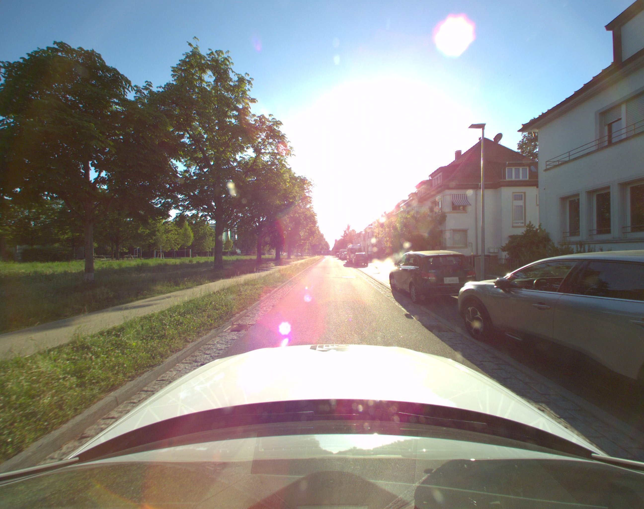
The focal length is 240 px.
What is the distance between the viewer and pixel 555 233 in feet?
31.8

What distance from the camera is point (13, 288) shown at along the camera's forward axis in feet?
22.3

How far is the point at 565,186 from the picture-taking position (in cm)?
929

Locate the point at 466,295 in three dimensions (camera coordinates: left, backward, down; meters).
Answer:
(-2.67, -4.59, 0.79)

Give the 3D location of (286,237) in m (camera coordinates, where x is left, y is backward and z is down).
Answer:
(7.61, -45.60, -2.87)

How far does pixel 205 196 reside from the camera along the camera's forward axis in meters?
14.9

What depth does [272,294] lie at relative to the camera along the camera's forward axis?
29.6 ft

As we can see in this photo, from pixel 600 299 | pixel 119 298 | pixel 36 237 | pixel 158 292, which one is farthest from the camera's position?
pixel 36 237

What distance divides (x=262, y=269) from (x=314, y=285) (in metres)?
11.6

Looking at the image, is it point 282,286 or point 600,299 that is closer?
point 600,299

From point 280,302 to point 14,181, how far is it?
8528 millimetres

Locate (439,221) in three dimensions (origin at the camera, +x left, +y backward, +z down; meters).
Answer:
(-10.19, -21.78, -2.81)

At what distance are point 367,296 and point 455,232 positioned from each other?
16.1 metres

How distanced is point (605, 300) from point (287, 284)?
35.6 feet

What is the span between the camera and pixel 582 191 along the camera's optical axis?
8629mm

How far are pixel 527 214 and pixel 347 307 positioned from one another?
21585 mm

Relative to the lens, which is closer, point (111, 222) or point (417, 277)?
point (417, 277)

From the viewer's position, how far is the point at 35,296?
6.23m

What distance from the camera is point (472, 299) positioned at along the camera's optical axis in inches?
174

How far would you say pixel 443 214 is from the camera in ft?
69.3

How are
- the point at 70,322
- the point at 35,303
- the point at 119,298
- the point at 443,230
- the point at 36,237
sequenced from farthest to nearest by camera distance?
the point at 36,237
the point at 443,230
the point at 119,298
the point at 35,303
the point at 70,322

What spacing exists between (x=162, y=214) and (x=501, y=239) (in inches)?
951

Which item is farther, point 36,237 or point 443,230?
point 36,237
